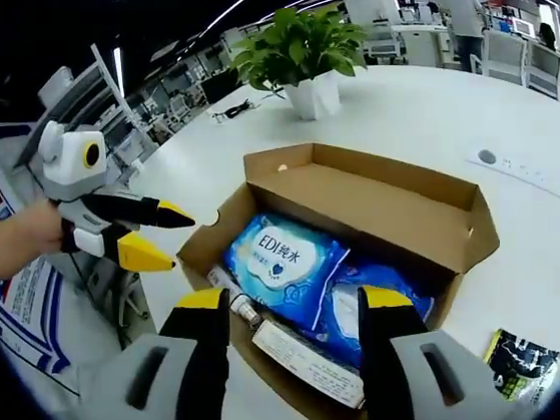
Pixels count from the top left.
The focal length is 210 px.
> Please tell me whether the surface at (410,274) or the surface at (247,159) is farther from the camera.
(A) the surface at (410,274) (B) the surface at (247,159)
B
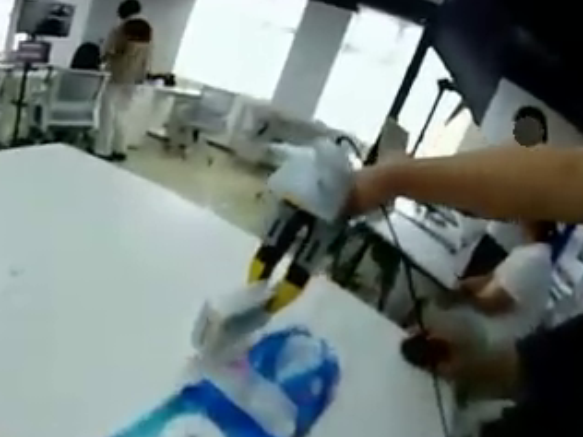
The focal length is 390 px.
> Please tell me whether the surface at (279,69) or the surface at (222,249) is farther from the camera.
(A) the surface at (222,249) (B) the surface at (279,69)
B
